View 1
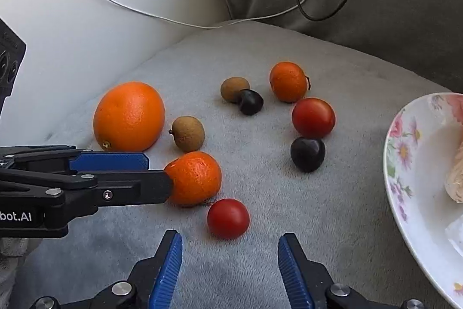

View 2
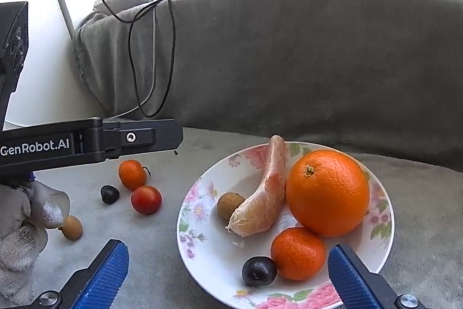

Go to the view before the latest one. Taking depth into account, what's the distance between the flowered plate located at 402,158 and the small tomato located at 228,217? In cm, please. 11.2
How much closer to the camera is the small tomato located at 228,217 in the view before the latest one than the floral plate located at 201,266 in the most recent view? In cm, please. 3.8
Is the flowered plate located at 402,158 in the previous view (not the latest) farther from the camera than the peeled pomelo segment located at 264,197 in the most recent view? no
